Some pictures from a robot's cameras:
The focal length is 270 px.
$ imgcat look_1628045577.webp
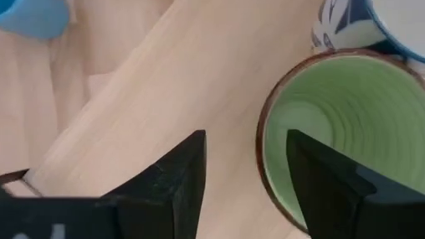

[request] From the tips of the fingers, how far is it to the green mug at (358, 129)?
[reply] 10.7cm
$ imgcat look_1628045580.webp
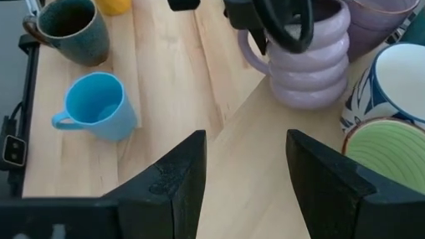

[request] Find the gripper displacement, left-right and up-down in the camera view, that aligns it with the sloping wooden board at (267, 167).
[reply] 4.0cm to the right, then 13.3cm down
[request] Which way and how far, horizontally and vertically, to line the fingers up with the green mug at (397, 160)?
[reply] 14.9cm to the right, then 8.9cm down
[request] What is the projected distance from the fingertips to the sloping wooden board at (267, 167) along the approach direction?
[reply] 16.5cm
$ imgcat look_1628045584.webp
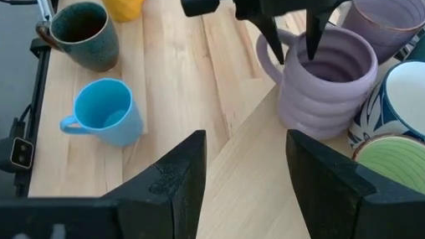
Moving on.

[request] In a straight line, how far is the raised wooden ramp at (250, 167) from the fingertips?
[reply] 21.8cm
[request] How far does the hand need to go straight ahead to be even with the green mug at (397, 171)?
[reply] 10.9cm
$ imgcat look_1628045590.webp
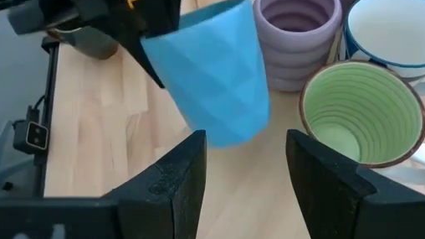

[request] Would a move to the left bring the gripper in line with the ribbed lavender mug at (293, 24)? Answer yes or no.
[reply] no
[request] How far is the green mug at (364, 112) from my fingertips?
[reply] 18.8cm
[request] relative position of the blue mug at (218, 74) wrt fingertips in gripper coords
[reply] 1.5cm to the left, then 0.0cm up, then 8.8cm forward
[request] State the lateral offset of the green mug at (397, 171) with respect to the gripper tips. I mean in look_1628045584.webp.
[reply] 14.8cm to the right
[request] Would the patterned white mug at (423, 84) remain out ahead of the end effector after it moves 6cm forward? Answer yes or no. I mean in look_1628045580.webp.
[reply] yes
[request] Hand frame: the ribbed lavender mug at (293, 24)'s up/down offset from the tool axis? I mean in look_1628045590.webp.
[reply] 2.0cm up
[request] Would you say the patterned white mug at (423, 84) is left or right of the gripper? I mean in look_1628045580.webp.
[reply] right
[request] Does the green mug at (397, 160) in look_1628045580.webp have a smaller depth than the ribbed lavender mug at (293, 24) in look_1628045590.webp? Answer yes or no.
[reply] yes
